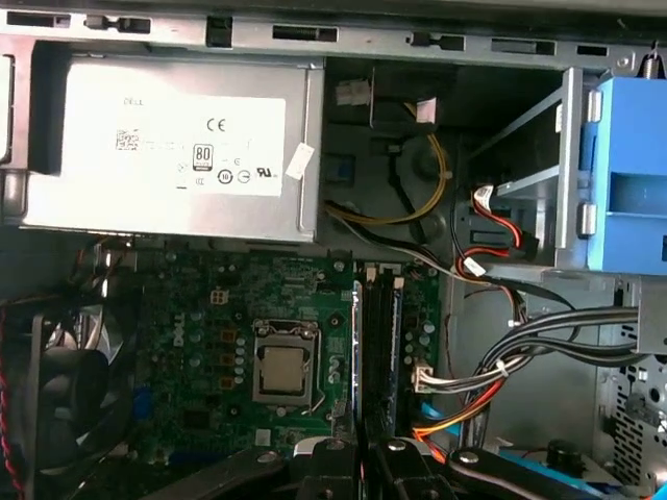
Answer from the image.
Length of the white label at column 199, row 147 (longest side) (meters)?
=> Approximately 0.10 meters
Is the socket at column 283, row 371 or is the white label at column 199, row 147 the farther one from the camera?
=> The socket
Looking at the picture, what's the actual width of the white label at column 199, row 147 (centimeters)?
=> Approximately 4 centimeters
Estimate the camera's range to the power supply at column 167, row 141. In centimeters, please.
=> Approximately 18 centimeters
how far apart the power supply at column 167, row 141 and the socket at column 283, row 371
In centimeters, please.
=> Approximately 20 centimeters
